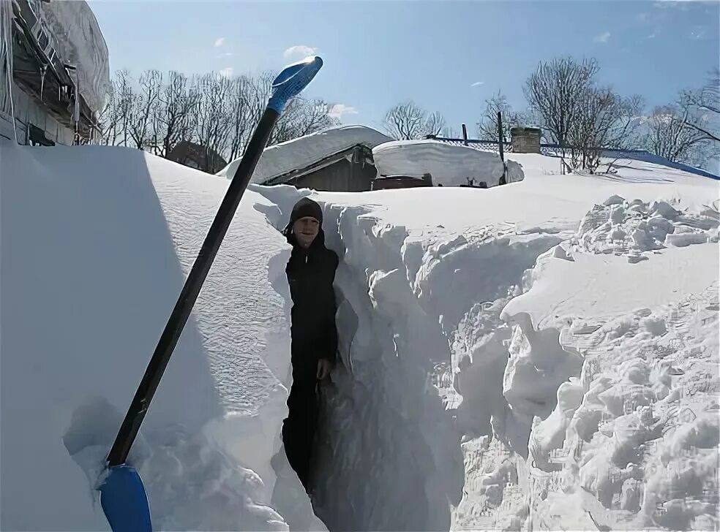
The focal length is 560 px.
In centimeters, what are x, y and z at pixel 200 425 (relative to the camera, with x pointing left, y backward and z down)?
(61, -211, 61)

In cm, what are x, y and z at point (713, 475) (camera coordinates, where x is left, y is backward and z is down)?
(-96, -151, 57)

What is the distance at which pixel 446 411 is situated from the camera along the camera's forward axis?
308cm

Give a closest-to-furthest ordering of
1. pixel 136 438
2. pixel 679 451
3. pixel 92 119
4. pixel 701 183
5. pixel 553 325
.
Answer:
pixel 679 451 → pixel 136 438 → pixel 553 325 → pixel 92 119 → pixel 701 183

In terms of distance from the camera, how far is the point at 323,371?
400 cm

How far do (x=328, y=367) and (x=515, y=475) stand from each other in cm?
180

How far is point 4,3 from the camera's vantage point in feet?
10.2

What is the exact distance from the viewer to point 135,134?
78.7 feet

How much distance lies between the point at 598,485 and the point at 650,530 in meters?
0.19

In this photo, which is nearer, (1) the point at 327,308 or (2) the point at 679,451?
(2) the point at 679,451

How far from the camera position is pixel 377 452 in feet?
11.8

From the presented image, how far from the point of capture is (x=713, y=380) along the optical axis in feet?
5.73

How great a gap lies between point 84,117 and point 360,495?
272 inches

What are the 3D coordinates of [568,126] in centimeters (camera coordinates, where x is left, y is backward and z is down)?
(-790, -2106, -530)

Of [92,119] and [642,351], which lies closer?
[642,351]

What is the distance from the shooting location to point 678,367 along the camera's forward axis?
1831mm

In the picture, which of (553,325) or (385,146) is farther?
(385,146)

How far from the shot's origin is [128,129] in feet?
78.6

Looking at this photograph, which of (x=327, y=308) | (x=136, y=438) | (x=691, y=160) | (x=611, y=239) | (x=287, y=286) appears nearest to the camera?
(x=136, y=438)

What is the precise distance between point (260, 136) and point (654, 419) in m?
1.46

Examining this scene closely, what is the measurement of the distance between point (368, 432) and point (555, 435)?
1865mm

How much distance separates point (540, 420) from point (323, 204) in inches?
115

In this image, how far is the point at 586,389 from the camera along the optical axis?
6.70 ft
